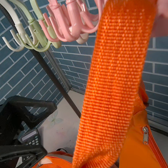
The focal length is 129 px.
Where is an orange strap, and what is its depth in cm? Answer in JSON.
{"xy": [113, 87], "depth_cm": 7.1}
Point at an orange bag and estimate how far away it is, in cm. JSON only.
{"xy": [143, 162], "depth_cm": 24.8}
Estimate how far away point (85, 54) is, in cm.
56.6
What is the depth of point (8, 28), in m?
0.589
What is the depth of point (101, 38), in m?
0.067
